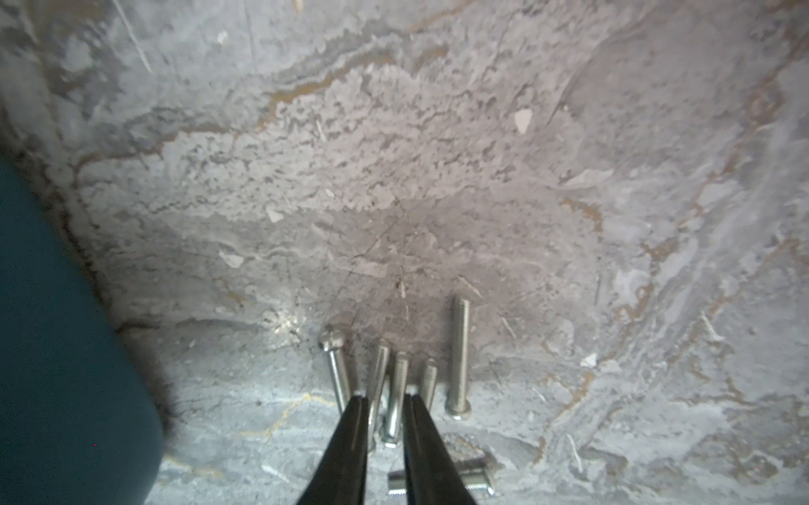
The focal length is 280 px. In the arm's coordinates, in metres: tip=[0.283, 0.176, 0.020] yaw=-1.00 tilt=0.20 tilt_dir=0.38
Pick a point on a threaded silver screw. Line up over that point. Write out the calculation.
Threaded silver screw: pixel (392, 430)
Where the gripper would land: (389, 389)
Error right in the image ≈ 0.001 m
Error up in the image ≈ -0.016 m
Image right, in the arm's axes = (cos(yaw), sin(yaw)) = (cos(-1.00), sin(-1.00)) = (0.540, -0.841)
Image up, in the arm's axes = (-sin(yaw), cos(yaw)) = (0.841, 0.540)
Move = error right * image right + error up * image up = 0.001 * (0.540, -0.841) + (-0.016) * (0.841, 0.540) = (-0.013, -0.009) m
New position = tip + move = (0.283, 0.176) + (-0.013, -0.009) = (0.270, 0.167) m
Length of the move = sqrt((-0.013)^2 + (-0.009)^2) = 0.016 m
Lined up before moving (within 0.02 m)? 0.016 < 0.02, so yes
